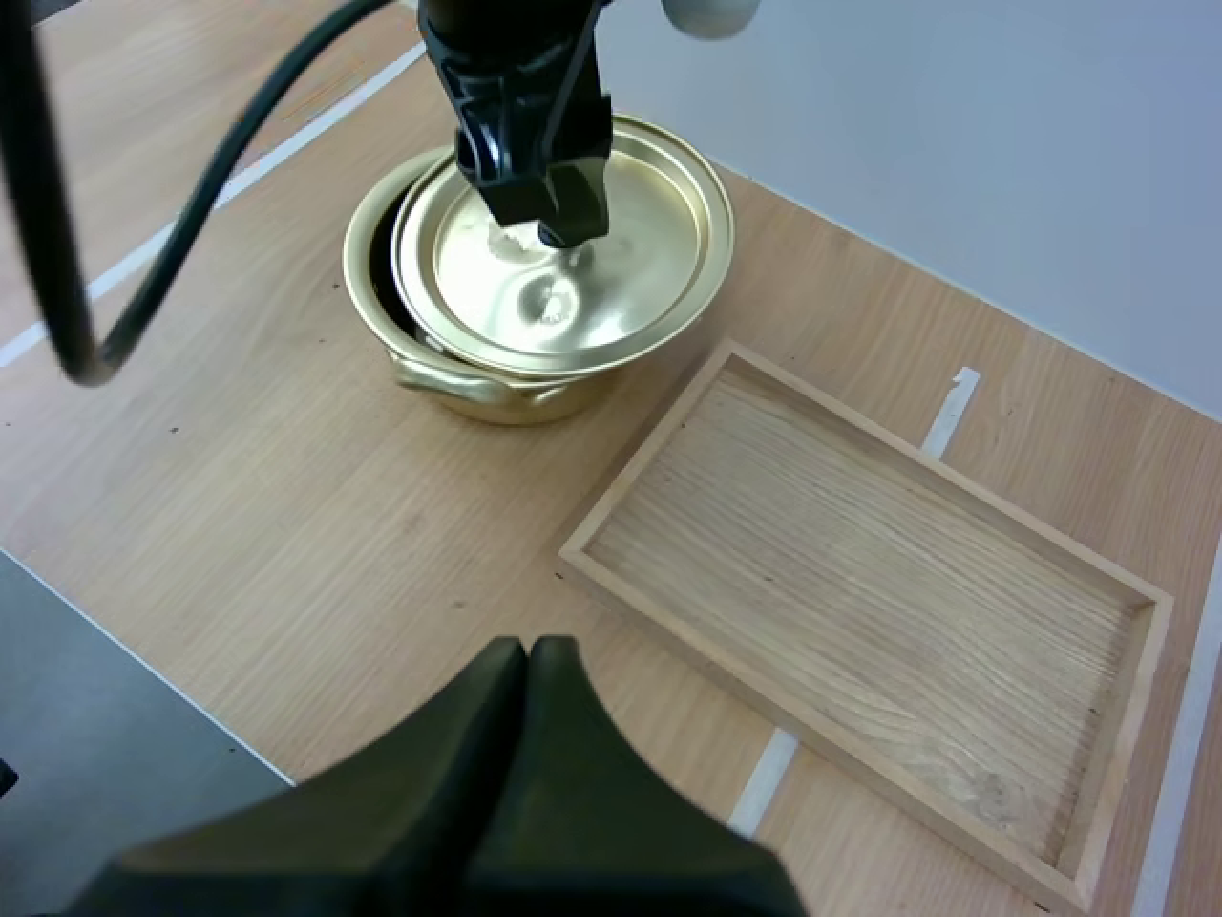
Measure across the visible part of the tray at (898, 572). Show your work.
Real span ≈ 26.0 cm
Opposite edges: (646, 439), (1127, 764)
Span in the image = √((1127 − 646)² + (764 − 439)²) = 581 px
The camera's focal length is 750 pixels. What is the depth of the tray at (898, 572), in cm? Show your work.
Distance = focal length × real span / span in the image = 750 × 26.0 / 581 = 33.6 cm
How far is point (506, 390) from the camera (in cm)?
32.2
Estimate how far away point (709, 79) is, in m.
0.472
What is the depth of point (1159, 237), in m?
0.391
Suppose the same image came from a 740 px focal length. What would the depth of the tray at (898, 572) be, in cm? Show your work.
Distance = focal length × real span / span in the image = 740 × 26.0 / 581 = 33.1 cm
